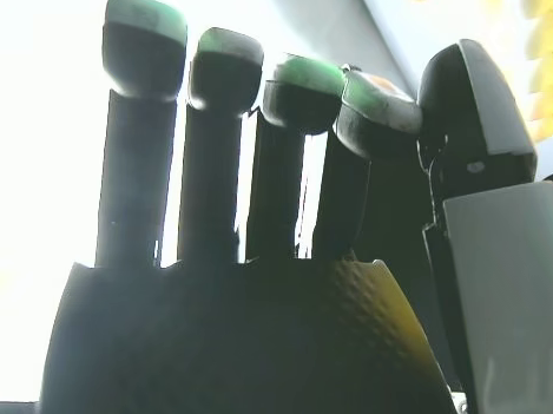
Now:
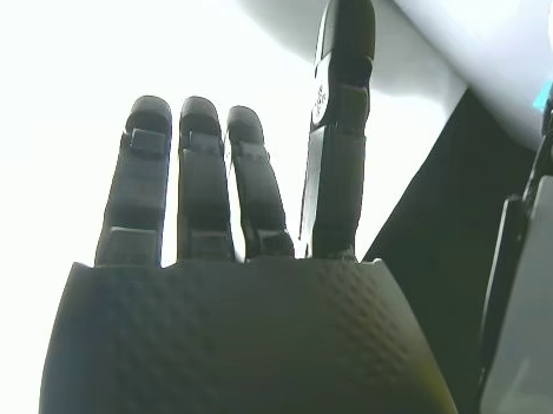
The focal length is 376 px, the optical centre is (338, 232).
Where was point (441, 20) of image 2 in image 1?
[403, 34]
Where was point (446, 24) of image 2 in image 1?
[406, 37]
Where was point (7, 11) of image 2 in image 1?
out of view
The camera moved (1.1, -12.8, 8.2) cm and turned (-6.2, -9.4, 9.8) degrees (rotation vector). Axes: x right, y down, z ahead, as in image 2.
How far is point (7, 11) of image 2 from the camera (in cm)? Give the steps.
In image 1: out of view, so can't triangulate
Depth by eye ~ 26.3 cm
